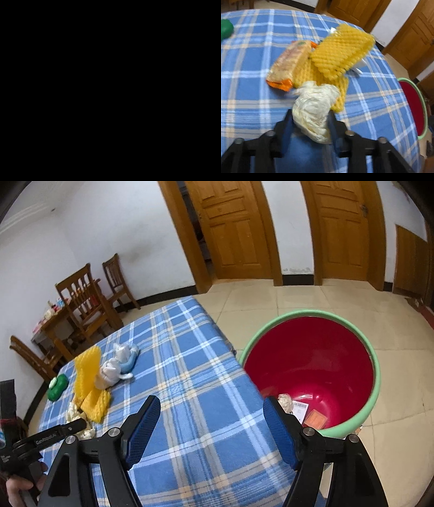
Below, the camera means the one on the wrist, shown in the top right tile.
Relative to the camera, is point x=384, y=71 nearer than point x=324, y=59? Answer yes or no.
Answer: no
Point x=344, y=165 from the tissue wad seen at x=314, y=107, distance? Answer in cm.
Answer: My estimate is 9.2 cm.
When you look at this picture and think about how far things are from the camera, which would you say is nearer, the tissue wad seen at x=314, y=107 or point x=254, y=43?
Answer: Should be the tissue wad seen at x=314, y=107.
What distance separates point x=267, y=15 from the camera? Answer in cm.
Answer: It's about 22.2 cm away.
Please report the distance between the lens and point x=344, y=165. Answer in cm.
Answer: Around 11.6 cm.
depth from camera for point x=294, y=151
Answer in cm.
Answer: Roughly 10.5 cm.
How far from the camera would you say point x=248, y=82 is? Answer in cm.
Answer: It's about 12.2 cm away.
